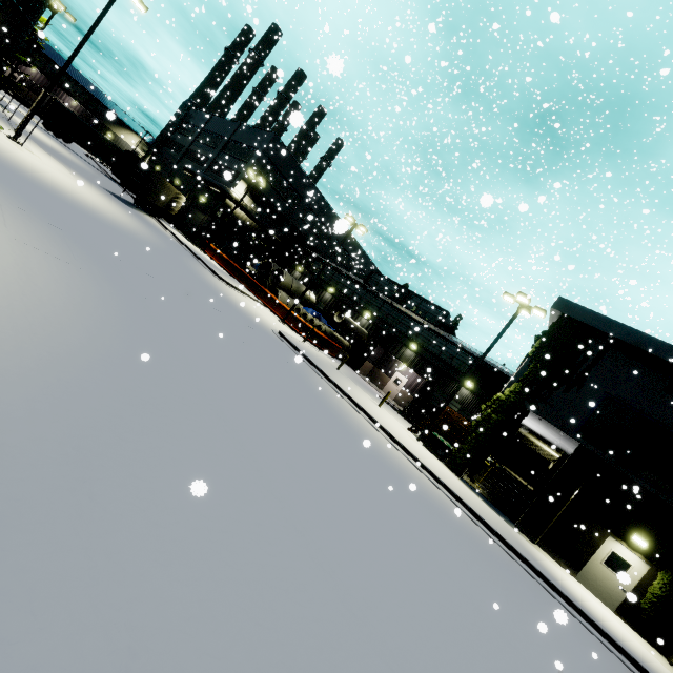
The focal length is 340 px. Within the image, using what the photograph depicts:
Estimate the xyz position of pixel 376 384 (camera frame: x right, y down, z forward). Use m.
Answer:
(4.07, 4.81, 33.81)

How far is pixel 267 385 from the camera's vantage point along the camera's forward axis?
1025 cm

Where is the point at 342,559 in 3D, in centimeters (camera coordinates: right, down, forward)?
(9, 333, 502)

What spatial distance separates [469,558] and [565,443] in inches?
537

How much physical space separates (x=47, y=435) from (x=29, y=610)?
177cm

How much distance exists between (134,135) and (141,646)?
280 feet

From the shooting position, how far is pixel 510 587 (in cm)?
895

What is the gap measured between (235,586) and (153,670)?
3.52 feet

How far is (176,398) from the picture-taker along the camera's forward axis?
5930mm

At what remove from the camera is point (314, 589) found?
162 inches

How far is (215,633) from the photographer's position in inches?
114

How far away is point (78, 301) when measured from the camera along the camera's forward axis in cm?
670

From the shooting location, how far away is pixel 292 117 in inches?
80.0

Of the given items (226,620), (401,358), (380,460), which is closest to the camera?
(226,620)

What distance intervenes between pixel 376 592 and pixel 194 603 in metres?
2.98

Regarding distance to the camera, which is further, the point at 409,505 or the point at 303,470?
the point at 409,505

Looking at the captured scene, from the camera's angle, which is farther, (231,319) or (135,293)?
(231,319)

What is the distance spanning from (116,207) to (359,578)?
26213mm

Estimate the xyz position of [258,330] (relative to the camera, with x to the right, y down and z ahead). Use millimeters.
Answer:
(-4085, -302, 17547)

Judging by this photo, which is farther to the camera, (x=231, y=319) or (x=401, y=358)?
(x=401, y=358)

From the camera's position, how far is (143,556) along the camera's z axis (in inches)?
120

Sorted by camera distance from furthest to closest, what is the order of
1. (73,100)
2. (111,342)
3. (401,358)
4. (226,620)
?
(73,100)
(401,358)
(111,342)
(226,620)

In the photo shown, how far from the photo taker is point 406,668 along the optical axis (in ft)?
13.1
